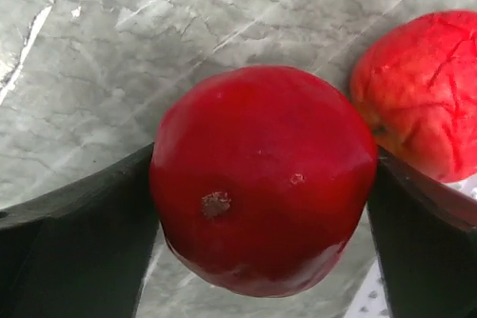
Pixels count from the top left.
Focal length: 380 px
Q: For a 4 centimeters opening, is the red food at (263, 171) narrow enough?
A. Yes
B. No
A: B.
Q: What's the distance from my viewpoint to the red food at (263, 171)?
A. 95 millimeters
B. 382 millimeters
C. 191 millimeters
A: A.
